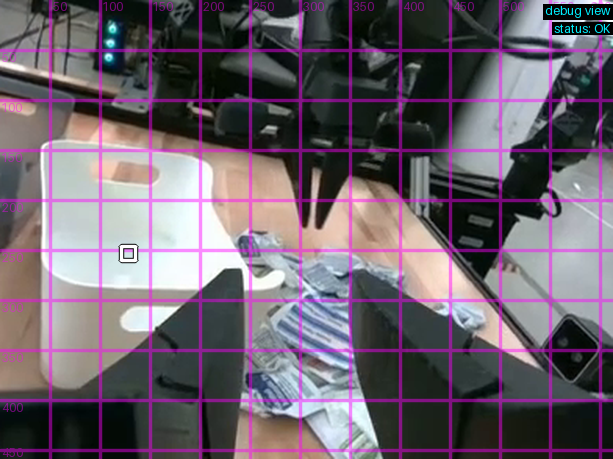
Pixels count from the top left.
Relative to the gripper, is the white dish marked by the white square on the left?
Yes.
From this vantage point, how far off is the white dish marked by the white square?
42.9 cm.
